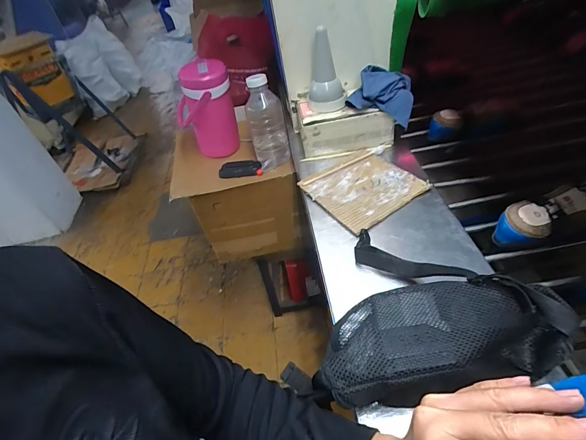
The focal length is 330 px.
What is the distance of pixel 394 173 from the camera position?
0.647 meters

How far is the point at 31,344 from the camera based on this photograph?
0.163 meters

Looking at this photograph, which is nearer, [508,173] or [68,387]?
[68,387]

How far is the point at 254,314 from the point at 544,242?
1.098m

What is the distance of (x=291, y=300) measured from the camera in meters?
1.315

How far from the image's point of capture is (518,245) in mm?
534

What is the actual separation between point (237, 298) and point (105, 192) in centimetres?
119.4

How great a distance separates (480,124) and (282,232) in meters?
0.575

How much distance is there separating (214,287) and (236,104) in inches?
32.68

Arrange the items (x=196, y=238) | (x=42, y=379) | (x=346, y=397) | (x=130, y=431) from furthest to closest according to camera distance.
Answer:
(x=196, y=238)
(x=346, y=397)
(x=130, y=431)
(x=42, y=379)

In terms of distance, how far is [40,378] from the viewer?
16.3 cm

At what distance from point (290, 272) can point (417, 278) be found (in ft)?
2.589

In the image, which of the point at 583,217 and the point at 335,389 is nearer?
the point at 335,389

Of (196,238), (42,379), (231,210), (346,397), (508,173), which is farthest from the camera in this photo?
(196,238)

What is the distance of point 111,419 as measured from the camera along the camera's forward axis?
17.8cm

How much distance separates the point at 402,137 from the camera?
2.705 feet

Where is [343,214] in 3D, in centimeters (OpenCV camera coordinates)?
(8.8, -0.9, 58.7)

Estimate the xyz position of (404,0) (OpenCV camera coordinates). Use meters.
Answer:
(0.219, -0.432, 0.658)

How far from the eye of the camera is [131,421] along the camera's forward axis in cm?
18.7

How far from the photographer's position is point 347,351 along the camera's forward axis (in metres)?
0.350

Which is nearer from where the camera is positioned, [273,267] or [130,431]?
[130,431]

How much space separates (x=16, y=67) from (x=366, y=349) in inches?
89.60

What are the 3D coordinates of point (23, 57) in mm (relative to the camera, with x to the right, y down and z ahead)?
(-1410, -849, 1748)
